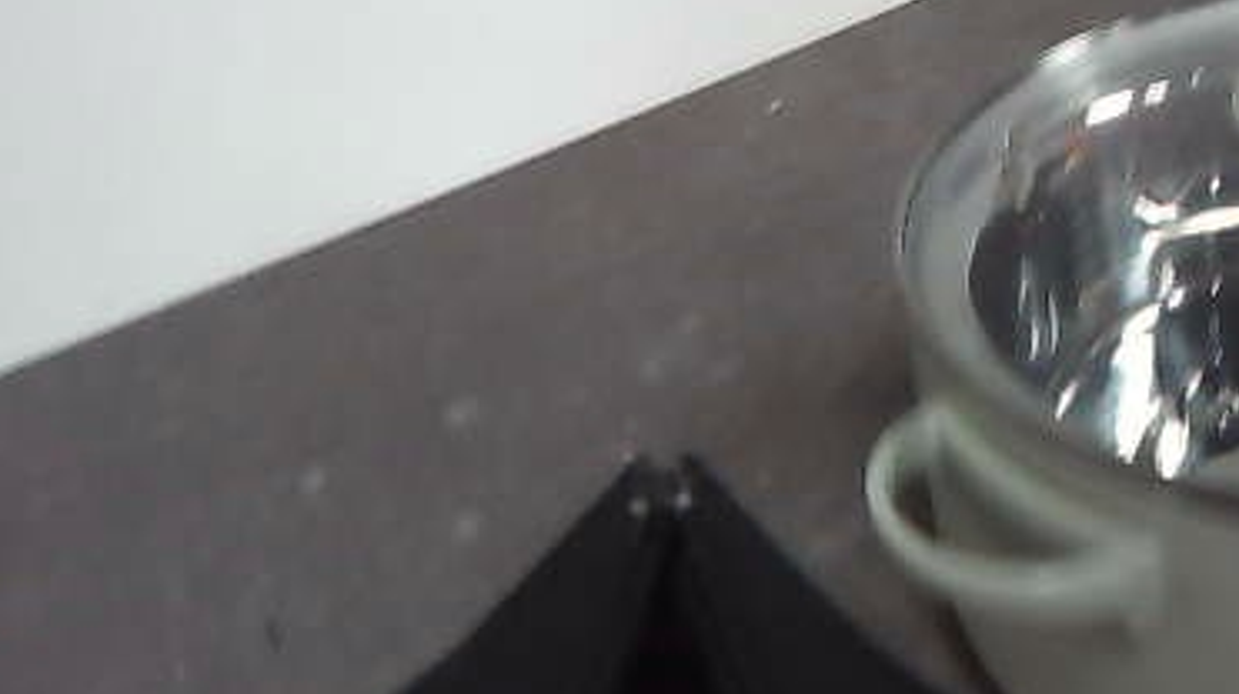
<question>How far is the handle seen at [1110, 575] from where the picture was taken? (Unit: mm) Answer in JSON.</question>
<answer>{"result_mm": 318}</answer>
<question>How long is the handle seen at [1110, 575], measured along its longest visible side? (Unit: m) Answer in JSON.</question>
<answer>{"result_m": 0.068}</answer>
